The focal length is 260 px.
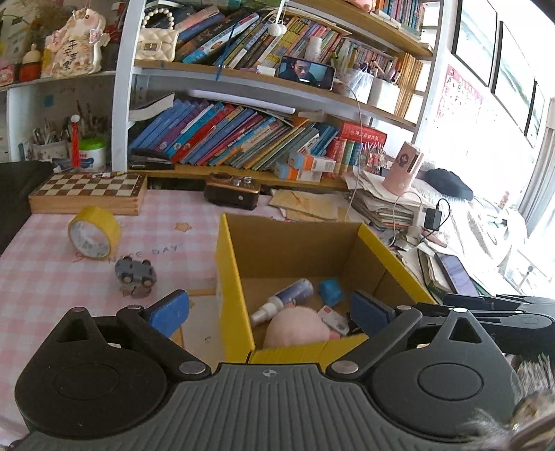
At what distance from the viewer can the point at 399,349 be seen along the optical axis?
72mm

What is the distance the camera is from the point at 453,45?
2.859ft

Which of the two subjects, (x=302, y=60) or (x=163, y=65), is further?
(x=302, y=60)

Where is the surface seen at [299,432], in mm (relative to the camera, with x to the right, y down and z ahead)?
(6, 40, 40)

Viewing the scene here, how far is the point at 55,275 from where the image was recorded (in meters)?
0.310

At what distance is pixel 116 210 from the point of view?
0.487m

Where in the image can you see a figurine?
(75, 52)

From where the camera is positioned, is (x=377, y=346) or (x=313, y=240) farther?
(x=313, y=240)

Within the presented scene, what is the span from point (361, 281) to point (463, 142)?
1.566 meters

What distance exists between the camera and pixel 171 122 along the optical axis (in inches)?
25.21

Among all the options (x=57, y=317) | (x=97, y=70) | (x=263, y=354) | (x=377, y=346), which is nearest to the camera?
(x=377, y=346)

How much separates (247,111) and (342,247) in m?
0.489

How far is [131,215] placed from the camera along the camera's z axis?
507mm

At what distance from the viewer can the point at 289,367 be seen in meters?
0.061

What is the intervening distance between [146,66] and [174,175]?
1.001 feet

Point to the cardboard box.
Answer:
(235,312)

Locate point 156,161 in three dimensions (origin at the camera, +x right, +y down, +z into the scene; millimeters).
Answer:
(-307, -190, 651)

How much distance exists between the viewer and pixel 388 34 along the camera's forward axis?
608 mm

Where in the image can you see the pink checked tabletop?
(45, 277)

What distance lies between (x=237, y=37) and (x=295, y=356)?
2.432 ft
